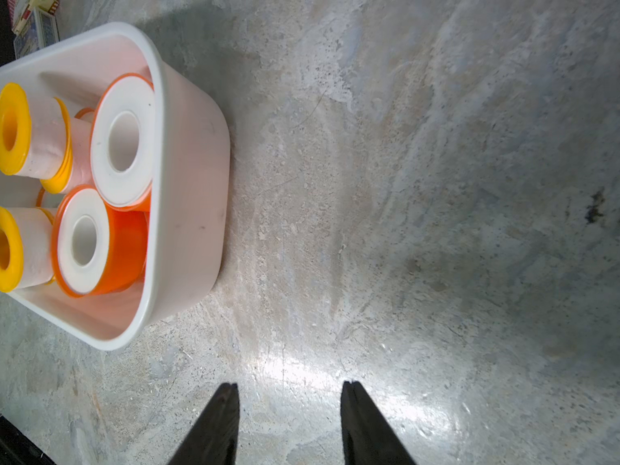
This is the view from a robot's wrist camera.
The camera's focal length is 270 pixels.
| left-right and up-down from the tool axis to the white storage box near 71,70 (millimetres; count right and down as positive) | [-143, -101] |
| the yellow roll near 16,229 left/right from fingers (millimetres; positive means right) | -197 |
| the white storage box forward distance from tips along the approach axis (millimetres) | 147 |
